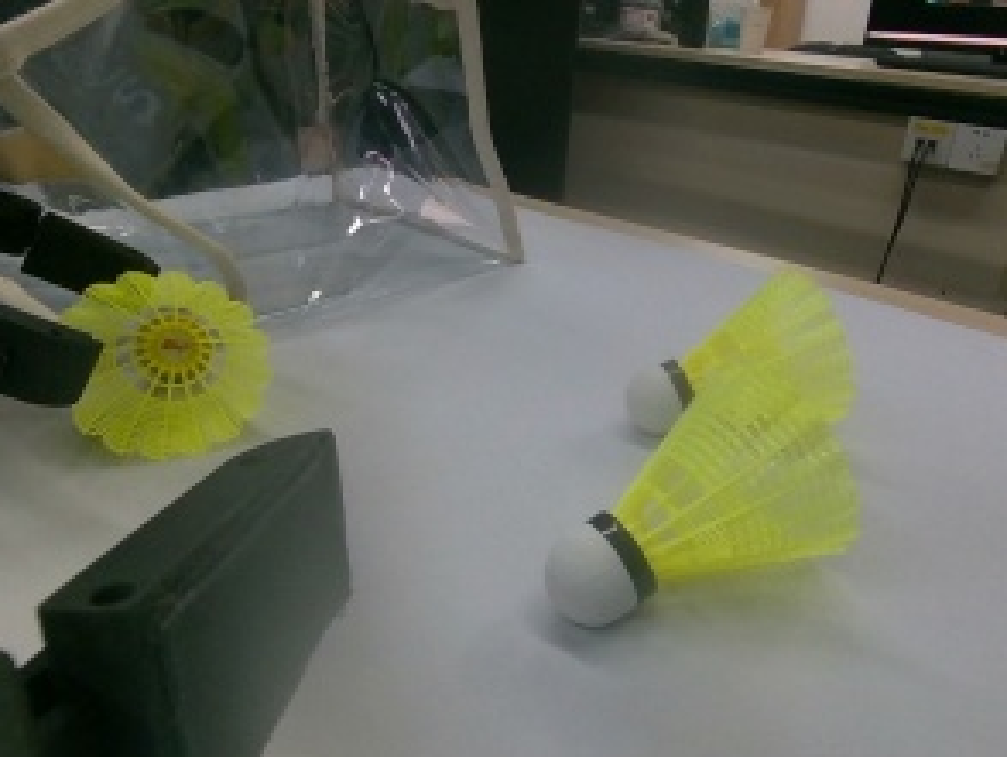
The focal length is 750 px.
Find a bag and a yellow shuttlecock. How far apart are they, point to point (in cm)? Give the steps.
Bag: at (255, 131), depth ~ 33.5 cm
Yellow shuttlecock: at (169, 402), depth ~ 25.6 cm
Offset across the image ~ 12.4 cm
Depth offset = 33.5 - 25.6 = 7.9 cm
Distance = sqrt(offset across the image**2 + depth offset**2) = sqrt(12.4**2 + 7.9**2) = 14.7 cm
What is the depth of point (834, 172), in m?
1.478
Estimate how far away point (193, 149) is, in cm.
31.4
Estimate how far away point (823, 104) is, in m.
1.442
